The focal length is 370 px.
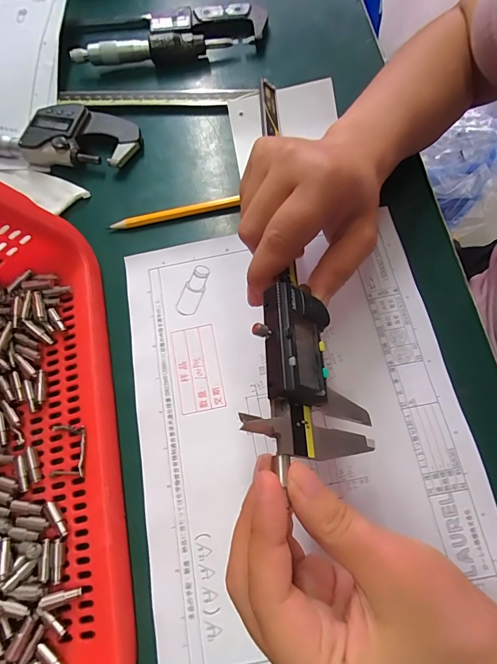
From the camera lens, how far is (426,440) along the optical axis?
0.778ft

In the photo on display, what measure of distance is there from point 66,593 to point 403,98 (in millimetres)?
374

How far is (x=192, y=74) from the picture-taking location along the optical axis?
1.167 feet

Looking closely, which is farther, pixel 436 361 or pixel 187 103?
pixel 187 103

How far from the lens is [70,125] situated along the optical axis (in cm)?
31.3

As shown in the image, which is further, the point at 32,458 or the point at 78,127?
the point at 78,127

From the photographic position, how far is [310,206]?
0.600 ft

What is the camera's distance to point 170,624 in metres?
0.218

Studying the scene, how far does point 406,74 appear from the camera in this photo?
0.886 feet

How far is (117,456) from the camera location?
242 millimetres

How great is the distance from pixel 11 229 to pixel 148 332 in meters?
0.111

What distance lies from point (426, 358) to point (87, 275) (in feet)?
0.816

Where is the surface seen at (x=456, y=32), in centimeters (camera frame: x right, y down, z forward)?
(15.2, -21.9, 27.5)

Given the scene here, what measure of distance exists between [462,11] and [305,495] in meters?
0.358

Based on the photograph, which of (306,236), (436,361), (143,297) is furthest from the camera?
(143,297)

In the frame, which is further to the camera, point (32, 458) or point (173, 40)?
point (173, 40)

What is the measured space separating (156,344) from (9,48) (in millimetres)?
314

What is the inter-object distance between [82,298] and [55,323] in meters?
0.025

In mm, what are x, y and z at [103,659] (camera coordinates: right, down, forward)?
(-79, 177, 203)

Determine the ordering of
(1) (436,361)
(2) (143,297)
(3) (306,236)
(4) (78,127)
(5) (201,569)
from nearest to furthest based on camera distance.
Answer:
(3) (306,236), (5) (201,569), (1) (436,361), (2) (143,297), (4) (78,127)

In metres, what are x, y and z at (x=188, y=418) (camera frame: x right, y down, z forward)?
(-0.041, 0.059, 0.255)

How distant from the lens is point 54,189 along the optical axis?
1.031ft

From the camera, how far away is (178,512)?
23.8cm
